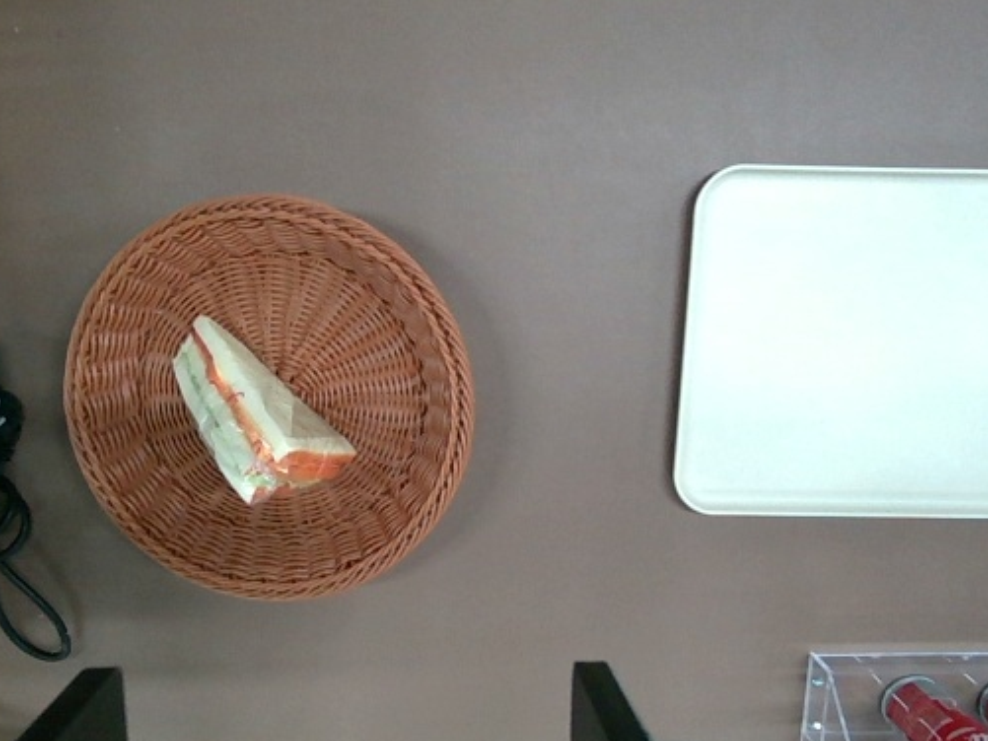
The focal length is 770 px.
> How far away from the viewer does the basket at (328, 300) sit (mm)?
Approx. 564 millimeters.
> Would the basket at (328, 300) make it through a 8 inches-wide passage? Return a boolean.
False
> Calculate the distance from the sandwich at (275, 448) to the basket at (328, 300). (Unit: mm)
Approx. 138 millimeters.
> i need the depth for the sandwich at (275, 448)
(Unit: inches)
Approx. 18.8 inches.
